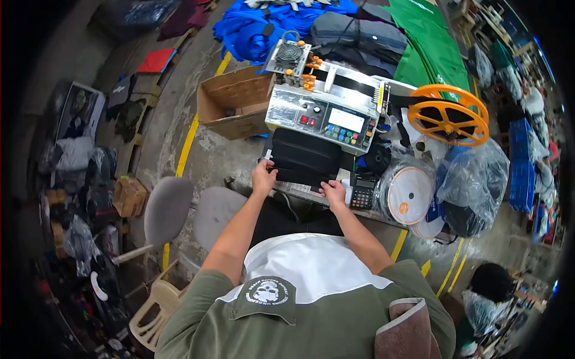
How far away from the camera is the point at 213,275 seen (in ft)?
0.97

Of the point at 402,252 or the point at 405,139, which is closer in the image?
the point at 405,139

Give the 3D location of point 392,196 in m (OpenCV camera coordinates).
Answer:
(0.410, 0.049, 0.671)

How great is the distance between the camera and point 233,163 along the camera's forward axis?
1.48 meters

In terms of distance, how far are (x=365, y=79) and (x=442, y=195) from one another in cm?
58.2

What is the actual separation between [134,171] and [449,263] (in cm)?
376.8

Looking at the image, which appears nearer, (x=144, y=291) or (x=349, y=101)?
(x=349, y=101)

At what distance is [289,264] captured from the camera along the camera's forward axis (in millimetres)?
350

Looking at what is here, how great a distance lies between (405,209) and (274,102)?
683 millimetres

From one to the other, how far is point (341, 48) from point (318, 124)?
0.41 m

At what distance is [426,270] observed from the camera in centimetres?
136.7

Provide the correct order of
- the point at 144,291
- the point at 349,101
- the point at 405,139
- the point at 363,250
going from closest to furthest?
1. the point at 363,250
2. the point at 349,101
3. the point at 405,139
4. the point at 144,291

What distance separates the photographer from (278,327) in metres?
0.18

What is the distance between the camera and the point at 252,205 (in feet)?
1.76

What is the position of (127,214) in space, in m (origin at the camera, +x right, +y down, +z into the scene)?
(-1.645, 0.300, 1.276)

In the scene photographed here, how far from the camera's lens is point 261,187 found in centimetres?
59.3

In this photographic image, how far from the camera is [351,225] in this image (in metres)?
0.52

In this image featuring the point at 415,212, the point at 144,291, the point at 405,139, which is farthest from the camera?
the point at 144,291

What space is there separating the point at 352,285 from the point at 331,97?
58.6 centimetres

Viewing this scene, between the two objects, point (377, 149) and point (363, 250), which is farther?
point (377, 149)

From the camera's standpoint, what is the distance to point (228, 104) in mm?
1041

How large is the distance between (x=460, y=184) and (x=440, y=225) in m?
0.37

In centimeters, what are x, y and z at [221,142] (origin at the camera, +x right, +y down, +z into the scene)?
(-62.5, -37.3, 151.8)
